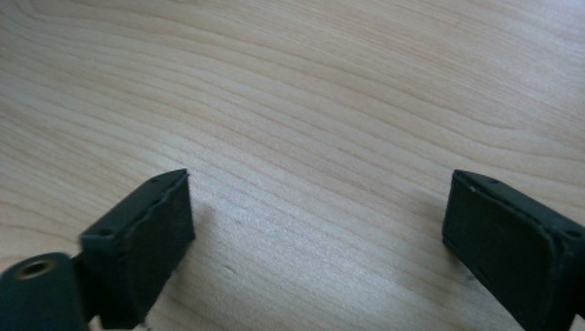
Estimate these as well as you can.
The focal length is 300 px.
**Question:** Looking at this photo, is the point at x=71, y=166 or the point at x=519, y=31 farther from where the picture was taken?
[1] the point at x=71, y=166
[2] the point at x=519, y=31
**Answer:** [2]

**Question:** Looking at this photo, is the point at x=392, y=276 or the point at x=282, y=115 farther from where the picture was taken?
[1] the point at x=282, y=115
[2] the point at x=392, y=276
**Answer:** [1]

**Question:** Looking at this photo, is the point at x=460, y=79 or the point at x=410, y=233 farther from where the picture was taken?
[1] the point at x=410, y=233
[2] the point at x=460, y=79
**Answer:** [2]

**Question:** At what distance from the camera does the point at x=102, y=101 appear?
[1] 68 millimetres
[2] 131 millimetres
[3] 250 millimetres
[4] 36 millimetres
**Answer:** [2]

